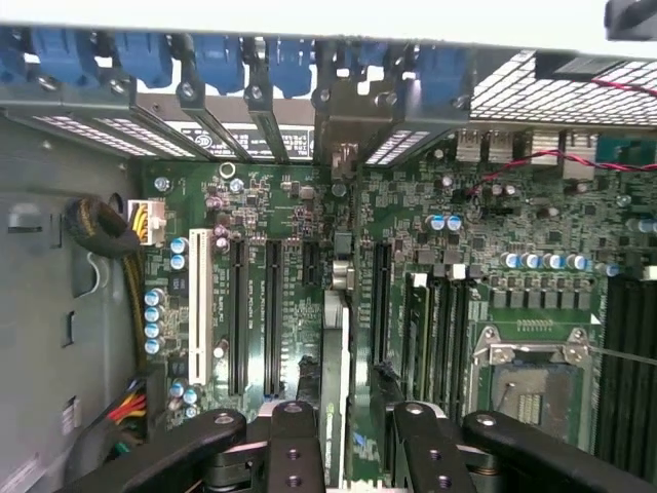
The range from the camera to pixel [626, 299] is 242 mm.
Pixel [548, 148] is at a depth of 207 mm.
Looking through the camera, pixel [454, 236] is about 236 mm away.
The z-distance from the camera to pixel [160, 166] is 226 mm.
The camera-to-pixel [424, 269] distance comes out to 237 mm.
